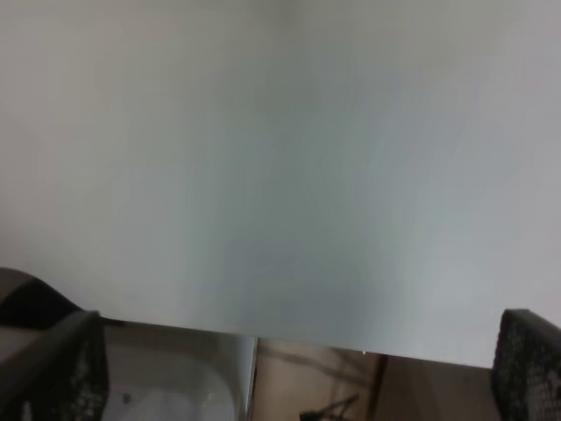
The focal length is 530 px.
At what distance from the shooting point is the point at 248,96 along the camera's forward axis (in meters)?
0.293

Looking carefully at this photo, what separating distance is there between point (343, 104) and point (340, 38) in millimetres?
34

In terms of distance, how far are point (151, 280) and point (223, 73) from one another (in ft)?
0.423

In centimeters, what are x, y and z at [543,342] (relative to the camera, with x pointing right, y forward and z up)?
(5.1, 10.5, -2.6)

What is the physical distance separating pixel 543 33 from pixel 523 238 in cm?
11.0

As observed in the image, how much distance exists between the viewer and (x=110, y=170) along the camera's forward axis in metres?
0.307

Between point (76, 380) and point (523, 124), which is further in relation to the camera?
point (523, 124)

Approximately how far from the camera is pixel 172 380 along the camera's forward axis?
1.474 feet

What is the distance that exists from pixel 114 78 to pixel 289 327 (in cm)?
17.5

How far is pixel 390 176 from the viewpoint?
0.301 meters

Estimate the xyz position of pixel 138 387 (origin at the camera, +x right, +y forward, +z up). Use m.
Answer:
(-0.116, 0.437, -0.143)

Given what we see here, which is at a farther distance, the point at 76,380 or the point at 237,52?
the point at 237,52

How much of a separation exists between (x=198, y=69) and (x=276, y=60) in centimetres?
4.3

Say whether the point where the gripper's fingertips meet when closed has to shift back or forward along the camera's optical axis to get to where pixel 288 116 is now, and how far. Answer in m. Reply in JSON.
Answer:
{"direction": "forward", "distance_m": 0.175}

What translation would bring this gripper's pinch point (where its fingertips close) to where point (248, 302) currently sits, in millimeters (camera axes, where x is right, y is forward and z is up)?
(-23, 201, -25)

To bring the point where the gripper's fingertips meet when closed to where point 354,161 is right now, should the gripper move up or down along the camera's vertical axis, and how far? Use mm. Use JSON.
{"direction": "up", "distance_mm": 58}

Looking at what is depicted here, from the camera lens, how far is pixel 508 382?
0.119 meters

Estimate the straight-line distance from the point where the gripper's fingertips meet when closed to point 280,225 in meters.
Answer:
0.193

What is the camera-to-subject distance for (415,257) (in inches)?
12.31

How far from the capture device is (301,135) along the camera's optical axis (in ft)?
0.975

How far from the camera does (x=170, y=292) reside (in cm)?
32.2

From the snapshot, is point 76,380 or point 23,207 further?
point 23,207

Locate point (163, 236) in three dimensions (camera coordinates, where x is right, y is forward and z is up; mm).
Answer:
(-70, 315, -15)

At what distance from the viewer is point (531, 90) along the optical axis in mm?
287

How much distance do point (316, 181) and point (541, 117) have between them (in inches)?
4.93
